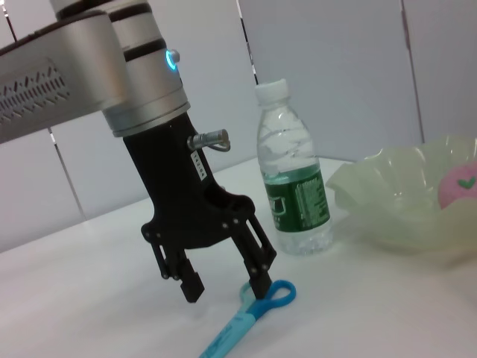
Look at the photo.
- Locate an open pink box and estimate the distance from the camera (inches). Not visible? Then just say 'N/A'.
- N/A
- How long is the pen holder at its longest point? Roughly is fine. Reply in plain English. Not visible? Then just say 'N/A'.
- N/A
- Do you see a bottle anywhere? Yes or no?
- yes
